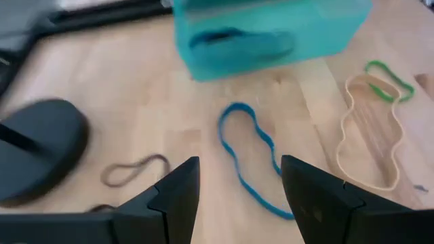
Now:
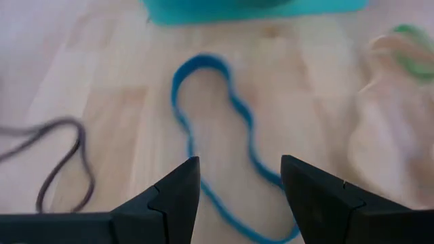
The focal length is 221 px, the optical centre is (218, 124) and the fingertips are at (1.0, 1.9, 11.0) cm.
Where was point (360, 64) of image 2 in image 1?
[344, 95]
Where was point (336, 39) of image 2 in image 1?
[326, 77]
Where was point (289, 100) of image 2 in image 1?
[295, 128]
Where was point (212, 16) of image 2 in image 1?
[236, 70]
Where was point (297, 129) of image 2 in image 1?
[303, 147]
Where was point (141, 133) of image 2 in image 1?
[203, 160]
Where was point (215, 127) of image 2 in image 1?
[250, 153]
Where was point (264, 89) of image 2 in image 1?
[278, 121]
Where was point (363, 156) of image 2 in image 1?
[347, 162]
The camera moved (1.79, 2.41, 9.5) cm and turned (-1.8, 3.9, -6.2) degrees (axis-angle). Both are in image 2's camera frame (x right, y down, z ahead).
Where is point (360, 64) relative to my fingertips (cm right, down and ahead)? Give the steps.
In image 1: (344, 95)
Lens distortion: small
Without the rotation = (344, 95) rotated by (1.8, -3.9, 6.2) degrees = (328, 102)
Disparity in y = 102 - 64 = 38 px
Pixels from centre = 102 - 124 = -22 px
Depth = (focal length * move down - pixels from centre * move ahead) / disparity = (221 * 2.41 - (-22) * 9.5) / 38 = (532.61 - (-209)) / 38 = 741.61 / 38 = 19.5 cm
Right of the camera: about 12.7 cm
Down from the camera: about -5.4 cm
From the fingertips = (right, down, depth) - fingertips = (12.7, -5.4, 19.5) - (1.0, 1.9, 11.0) = (11.7, -7.3, 8.5) cm
Between the fingers? no
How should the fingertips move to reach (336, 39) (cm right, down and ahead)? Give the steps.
In image 1: (326, 77)
Lens distortion: small
Without the rotation = (326, 77) rotated by (1.8, -3.9, 6.2) degrees = (313, 82)
Disparity in y = 82 - 39 = 43 px
Pixels from centre = 82 - 124 = -42 px
Depth = (focal length * move down - pixels from centre * move ahead) / disparity = (221 * 2.41 - (-42) * 9.5) / 43 = (532.61 - (-399)) / 43 = 931.61 / 43 = 21.7 cm
Right of the camera: about 11.7 cm
Down from the camera: about -8.5 cm
From the fingertips = (right, down, depth) - fingertips = (11.7, -8.5, 21.7) - (1.0, 1.9, 11.0) = (10.7, -10.4, 10.7) cm
Between the fingers? no
